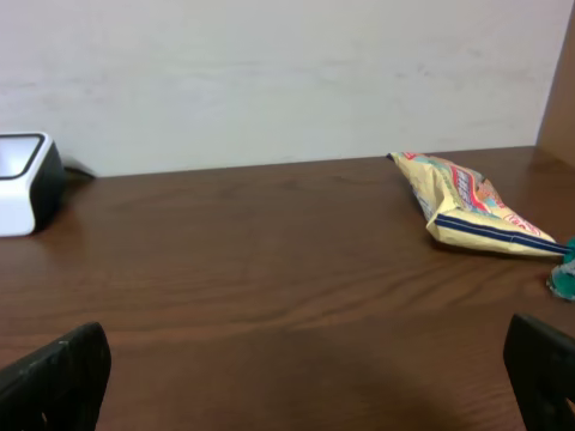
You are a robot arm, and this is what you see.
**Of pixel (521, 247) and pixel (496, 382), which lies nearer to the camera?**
Pixel (496, 382).

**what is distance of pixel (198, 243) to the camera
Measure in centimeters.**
About 44.3 cm.

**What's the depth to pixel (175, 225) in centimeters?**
About 47.7 cm.

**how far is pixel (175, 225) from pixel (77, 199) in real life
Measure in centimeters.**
About 16.9 cm.

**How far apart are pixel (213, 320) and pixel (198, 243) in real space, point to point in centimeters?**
About 12.4 cm.

